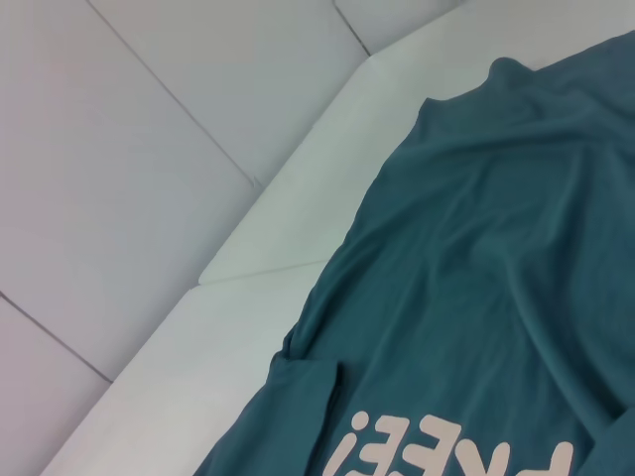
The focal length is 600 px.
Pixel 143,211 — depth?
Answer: 0.877 metres
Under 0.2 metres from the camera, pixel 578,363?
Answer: No
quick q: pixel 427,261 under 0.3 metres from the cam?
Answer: No
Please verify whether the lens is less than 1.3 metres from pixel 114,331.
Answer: Yes
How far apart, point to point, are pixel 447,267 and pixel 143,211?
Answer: 0.541 metres
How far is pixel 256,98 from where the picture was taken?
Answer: 1.020 metres
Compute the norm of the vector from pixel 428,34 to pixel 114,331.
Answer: 0.695 metres
